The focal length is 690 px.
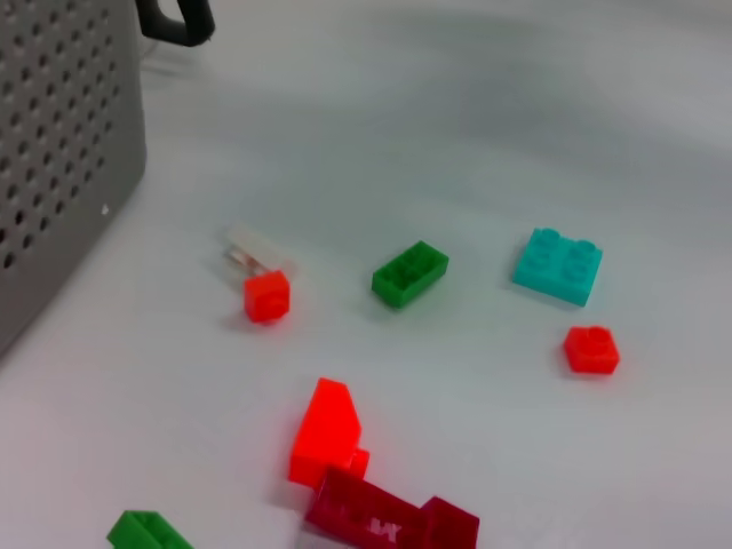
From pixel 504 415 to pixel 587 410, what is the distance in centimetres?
3.1

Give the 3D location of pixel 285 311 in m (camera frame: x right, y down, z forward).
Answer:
(-0.029, 0.013, 0.269)

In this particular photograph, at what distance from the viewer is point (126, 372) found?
9.81 inches

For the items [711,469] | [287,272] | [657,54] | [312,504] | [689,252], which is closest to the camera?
[312,504]

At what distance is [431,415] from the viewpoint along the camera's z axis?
0.246 m

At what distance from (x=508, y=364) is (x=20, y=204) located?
0.590 ft

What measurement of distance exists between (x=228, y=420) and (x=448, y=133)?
0.221 metres

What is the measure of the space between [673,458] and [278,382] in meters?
0.139

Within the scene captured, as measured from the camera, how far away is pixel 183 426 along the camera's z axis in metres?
0.235

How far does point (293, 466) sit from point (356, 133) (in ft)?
0.708

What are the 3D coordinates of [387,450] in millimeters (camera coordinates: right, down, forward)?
(9, 57, 234)

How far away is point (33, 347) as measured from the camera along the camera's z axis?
254mm

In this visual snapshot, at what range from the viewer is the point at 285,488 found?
22.1 centimetres

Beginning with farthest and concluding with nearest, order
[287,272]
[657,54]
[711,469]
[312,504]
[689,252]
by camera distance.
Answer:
[657,54]
[689,252]
[287,272]
[711,469]
[312,504]

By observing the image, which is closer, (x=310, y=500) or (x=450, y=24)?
(x=310, y=500)

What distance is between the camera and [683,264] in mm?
319

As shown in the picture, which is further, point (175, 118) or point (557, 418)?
point (175, 118)

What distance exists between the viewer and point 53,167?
9.42 inches

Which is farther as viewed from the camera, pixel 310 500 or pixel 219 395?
pixel 219 395

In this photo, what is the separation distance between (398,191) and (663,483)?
177mm

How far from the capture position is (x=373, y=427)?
0.240 m

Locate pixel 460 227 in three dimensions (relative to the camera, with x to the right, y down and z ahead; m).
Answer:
(0.048, -0.025, 0.327)

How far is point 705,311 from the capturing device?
0.297 metres
